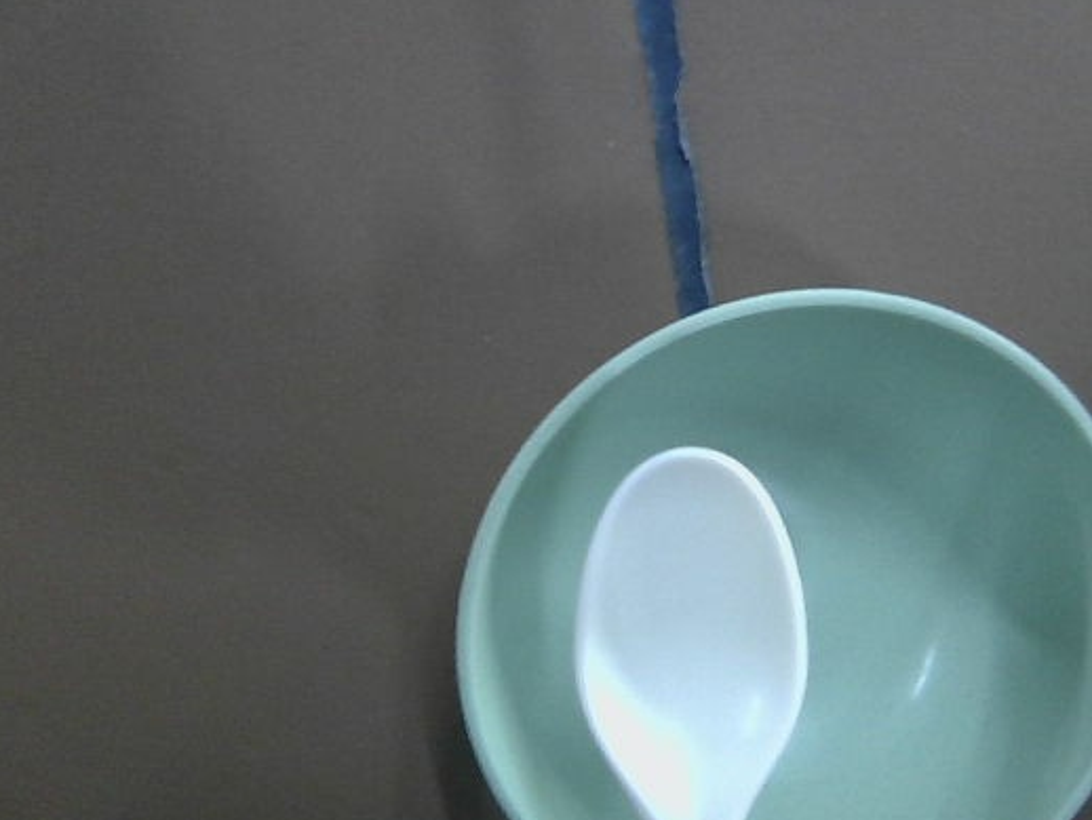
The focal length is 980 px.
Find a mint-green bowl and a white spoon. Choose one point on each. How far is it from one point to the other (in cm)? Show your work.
Mint-green bowl: pixel (951, 496), depth ≈ 22.5 cm
White spoon: pixel (690, 625), depth ≈ 15.7 cm
Gap across the image ≈ 6.6 cm
Depth gap = 22.5 − 15.7 = 6.8 cm
Total distance = √(gap across the image² + depth gap²) = √(6.6² + 6.8²) = 9.5 cm
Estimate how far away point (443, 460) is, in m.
0.239
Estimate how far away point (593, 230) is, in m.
0.231
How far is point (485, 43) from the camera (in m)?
0.223
